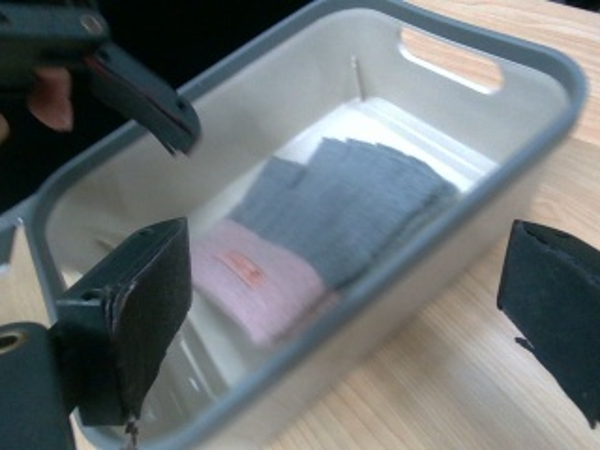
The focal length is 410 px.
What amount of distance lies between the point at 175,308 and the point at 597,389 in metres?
0.08

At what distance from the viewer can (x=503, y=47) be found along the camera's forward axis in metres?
0.21

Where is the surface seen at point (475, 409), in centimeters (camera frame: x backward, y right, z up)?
(-19.7, 8.6, -9.0)

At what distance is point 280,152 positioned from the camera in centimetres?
33.4

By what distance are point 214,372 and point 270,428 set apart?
0.186 ft

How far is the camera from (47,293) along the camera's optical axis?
0.20m

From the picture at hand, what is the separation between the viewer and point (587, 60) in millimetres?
305

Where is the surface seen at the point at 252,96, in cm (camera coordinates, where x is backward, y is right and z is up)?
(-29.7, -3.5, 9.4)

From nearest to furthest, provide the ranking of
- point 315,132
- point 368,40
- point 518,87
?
point 518,87 → point 368,40 → point 315,132

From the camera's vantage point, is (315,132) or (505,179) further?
(315,132)

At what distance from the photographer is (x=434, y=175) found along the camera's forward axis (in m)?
0.26

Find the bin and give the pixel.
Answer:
(490, 72)

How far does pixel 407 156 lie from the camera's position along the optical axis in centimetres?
27.3

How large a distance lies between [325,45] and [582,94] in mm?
185

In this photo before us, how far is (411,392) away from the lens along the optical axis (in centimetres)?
20.9

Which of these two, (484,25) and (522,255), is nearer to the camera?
(522,255)

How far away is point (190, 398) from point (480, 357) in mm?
163

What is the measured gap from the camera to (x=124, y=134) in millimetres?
263
